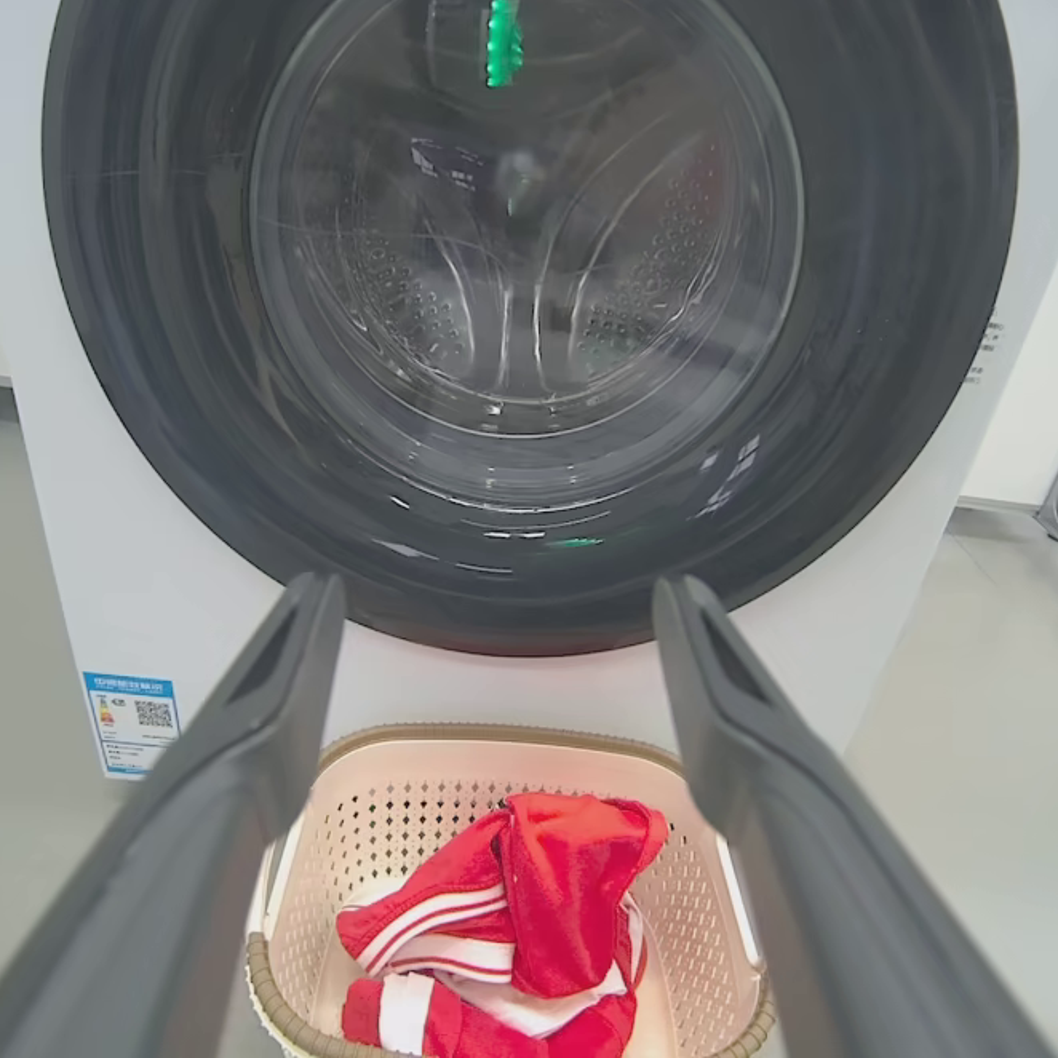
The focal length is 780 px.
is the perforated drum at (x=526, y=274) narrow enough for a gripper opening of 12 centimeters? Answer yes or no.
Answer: no
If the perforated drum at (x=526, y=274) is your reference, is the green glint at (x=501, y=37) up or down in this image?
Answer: up
